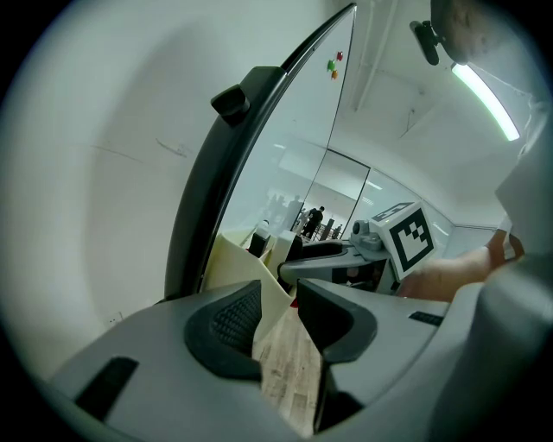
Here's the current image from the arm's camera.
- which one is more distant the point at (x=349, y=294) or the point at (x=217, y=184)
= point at (x=217, y=184)
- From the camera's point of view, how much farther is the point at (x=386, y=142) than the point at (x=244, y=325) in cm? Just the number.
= 168.1
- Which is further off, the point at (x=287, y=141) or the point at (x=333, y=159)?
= point at (x=333, y=159)
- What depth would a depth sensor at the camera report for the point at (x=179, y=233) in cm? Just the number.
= 9.3
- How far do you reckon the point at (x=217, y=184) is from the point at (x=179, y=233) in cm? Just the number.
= 5.3
